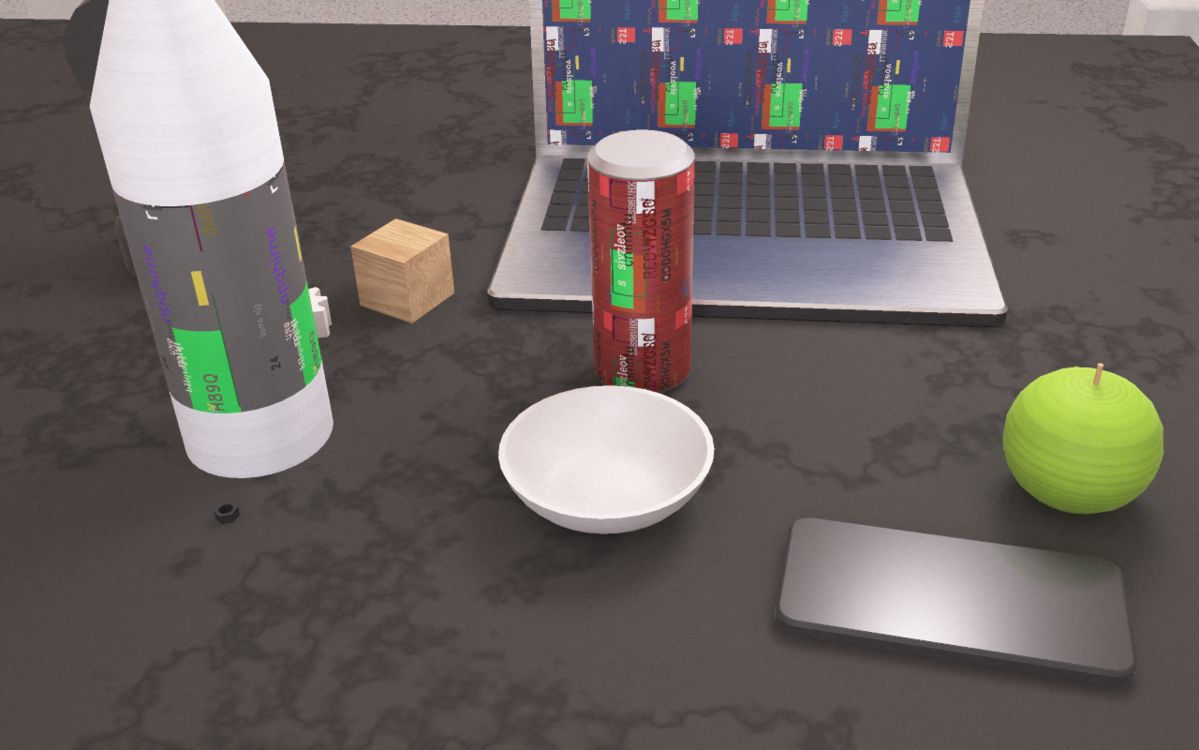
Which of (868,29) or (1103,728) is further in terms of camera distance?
(868,29)

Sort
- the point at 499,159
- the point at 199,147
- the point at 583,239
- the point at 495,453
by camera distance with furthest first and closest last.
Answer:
the point at 499,159, the point at 583,239, the point at 495,453, the point at 199,147

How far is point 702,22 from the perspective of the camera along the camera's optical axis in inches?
32.39

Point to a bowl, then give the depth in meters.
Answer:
(606, 457), 0.598 meters

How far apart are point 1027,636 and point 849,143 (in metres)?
0.454

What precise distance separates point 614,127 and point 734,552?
41.6 cm

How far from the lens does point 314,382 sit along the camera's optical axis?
1.968 feet

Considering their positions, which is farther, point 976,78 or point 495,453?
point 976,78

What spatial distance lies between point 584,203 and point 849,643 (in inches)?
15.97

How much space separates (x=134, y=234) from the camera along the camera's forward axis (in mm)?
531

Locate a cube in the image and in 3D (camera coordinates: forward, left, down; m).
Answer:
[403,270], at (0.696, 0.114, -0.061)

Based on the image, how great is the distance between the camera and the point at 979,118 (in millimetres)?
947

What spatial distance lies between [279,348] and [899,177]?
46.4 centimetres

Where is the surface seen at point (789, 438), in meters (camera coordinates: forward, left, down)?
(0.614, -0.097, 0.032)

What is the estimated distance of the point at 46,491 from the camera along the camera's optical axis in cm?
59.4

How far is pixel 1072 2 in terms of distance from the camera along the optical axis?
3.107 meters

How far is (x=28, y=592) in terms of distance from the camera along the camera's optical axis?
0.536 metres

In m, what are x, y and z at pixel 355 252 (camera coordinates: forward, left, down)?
(0.712, 0.145, -0.073)

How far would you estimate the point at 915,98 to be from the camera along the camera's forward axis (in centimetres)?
83.2
